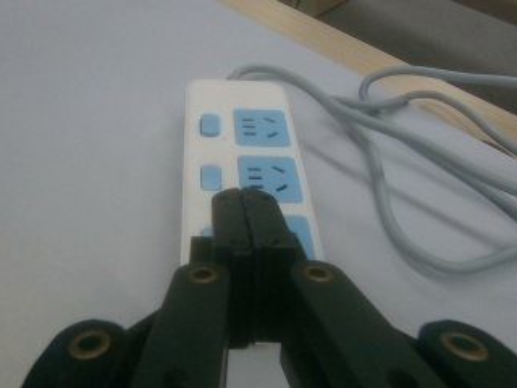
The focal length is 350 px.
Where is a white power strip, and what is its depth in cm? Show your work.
Location: (241, 154)
Edge pixels: (184, 171), (302, 168)
Size in the image = sqrt((302 - 184)^2 + (171 - 168)^2) = 118 px
Physical size: about 7.0 cm
Depth = focal length * physical size / size in the image = 350 * 7.0 / 118 = 20.8 cm
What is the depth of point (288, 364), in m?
0.07
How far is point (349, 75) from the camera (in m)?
0.32
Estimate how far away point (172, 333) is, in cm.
5.6
